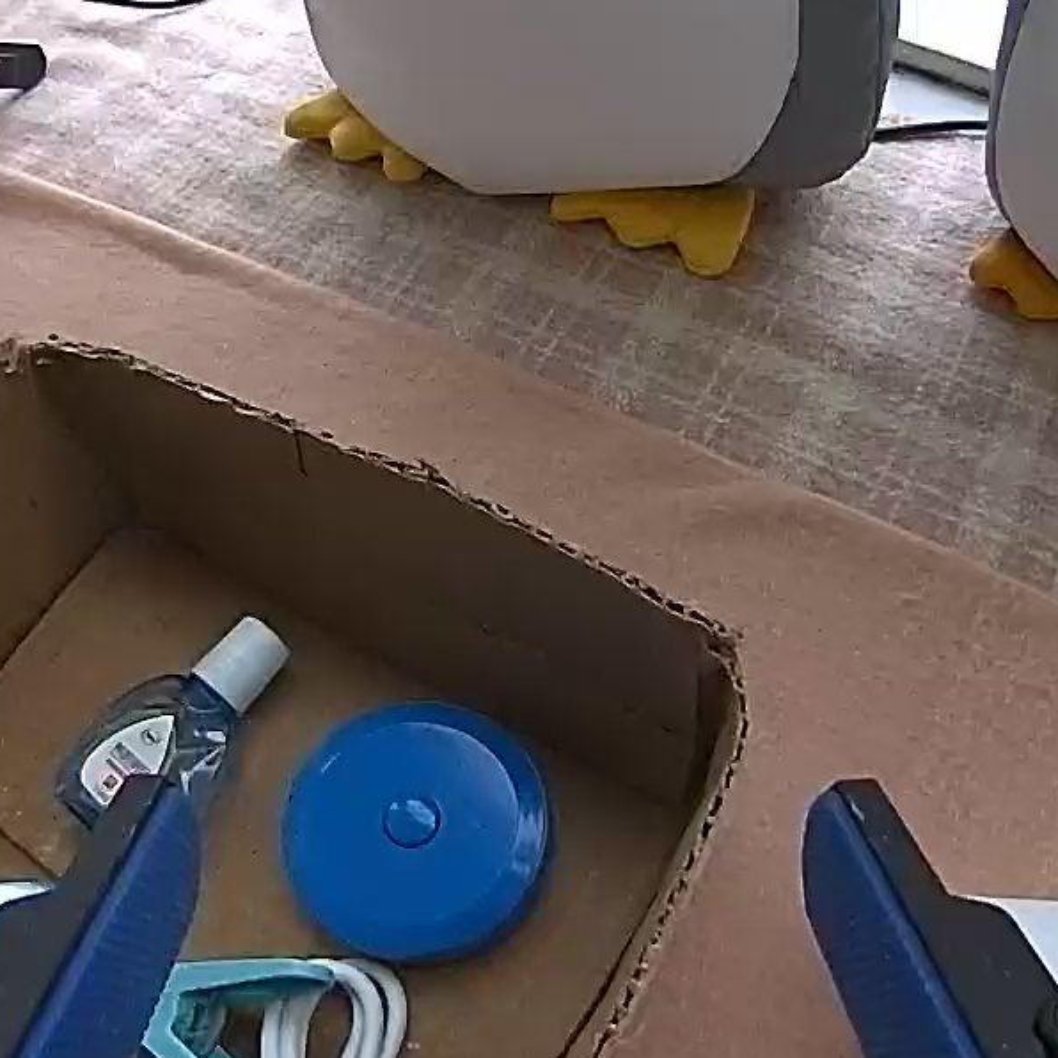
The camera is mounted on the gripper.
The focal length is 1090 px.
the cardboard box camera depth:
246 mm
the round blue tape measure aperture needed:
50 mm
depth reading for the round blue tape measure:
192 mm
